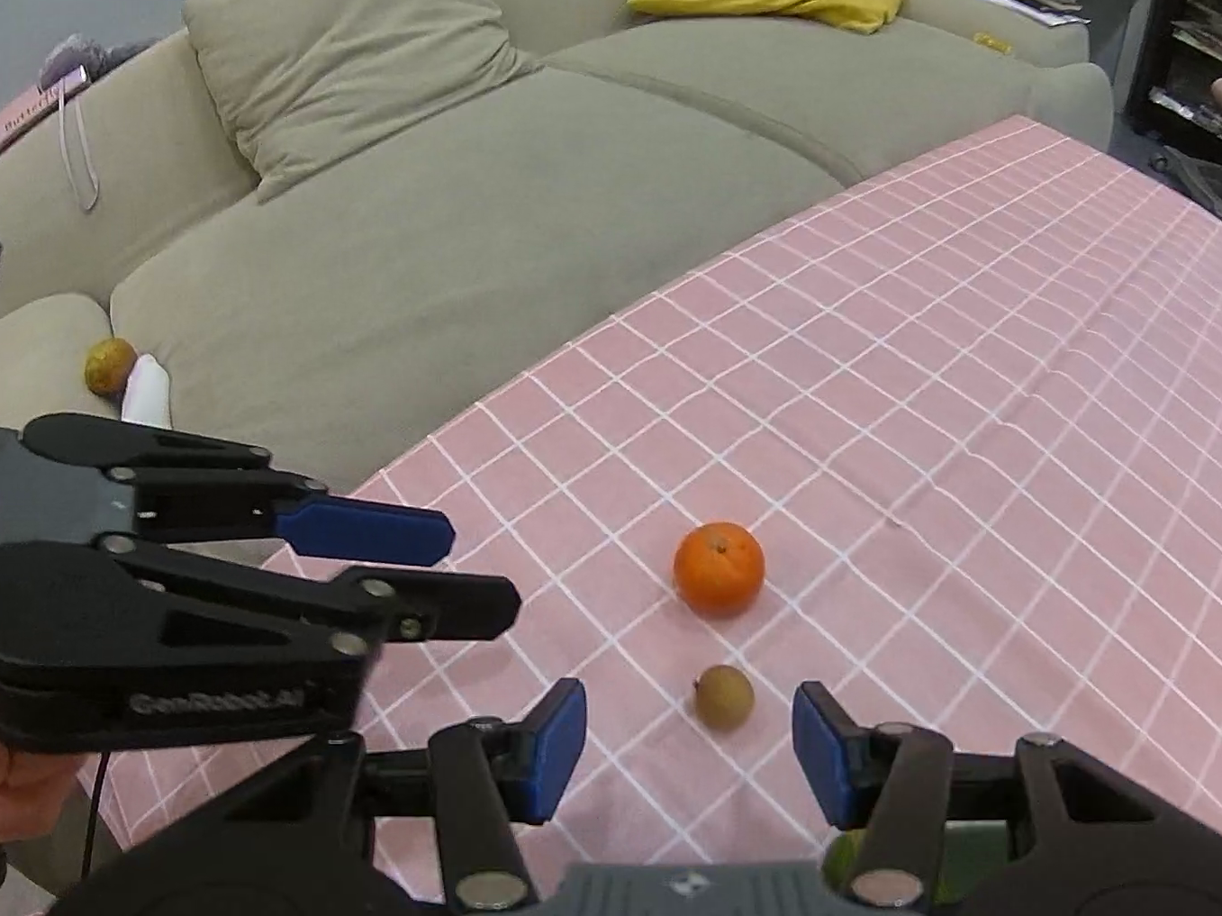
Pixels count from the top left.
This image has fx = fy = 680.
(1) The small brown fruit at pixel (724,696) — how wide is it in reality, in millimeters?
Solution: I'd put it at 28 millimeters.
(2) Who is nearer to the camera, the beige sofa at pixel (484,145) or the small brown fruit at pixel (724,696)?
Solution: Pretty sure it's the small brown fruit.
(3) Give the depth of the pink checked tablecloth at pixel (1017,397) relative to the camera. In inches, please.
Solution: It's 16.1 inches away.
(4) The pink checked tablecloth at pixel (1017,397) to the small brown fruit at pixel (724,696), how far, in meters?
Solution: ~0.287 meters
